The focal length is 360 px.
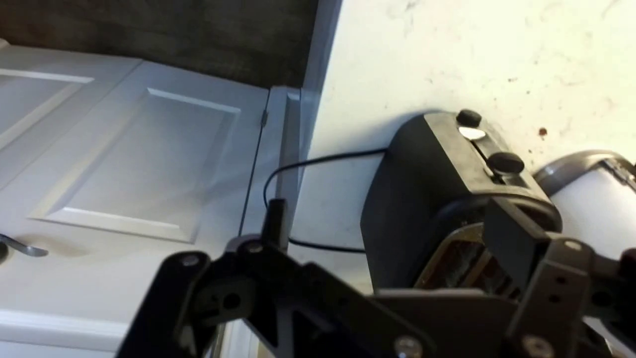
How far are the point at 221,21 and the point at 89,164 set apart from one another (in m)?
0.70

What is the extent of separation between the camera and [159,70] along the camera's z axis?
51.25 inches

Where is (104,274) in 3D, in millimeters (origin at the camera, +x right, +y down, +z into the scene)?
(-370, 163, 625)

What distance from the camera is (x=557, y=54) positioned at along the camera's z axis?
0.44 metres

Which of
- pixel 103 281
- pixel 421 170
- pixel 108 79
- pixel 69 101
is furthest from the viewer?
pixel 108 79

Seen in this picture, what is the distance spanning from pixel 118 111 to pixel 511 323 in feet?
3.83

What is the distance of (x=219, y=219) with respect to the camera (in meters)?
0.78

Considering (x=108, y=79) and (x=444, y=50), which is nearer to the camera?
(x=444, y=50)

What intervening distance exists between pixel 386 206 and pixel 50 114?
0.96 metres

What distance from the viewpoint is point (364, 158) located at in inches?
20.56

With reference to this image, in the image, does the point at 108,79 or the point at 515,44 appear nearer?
the point at 515,44

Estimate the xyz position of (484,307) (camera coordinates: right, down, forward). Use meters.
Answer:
(0.041, 0.032, 0.091)

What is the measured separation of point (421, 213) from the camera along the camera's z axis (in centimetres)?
37.8

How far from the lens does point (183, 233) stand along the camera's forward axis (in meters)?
0.73

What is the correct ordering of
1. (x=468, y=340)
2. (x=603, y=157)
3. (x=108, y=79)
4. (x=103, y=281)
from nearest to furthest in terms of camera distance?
(x=468, y=340), (x=603, y=157), (x=103, y=281), (x=108, y=79)

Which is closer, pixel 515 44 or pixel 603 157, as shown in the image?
pixel 515 44

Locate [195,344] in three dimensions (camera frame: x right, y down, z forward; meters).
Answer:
(-0.032, 0.042, 0.093)

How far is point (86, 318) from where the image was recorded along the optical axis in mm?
562

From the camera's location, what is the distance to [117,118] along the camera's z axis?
1.01 metres

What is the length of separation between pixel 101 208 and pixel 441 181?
681 mm

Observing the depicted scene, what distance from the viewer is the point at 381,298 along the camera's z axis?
9.5 centimetres

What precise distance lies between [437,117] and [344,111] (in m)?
0.12

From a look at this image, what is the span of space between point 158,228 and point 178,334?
71.1cm
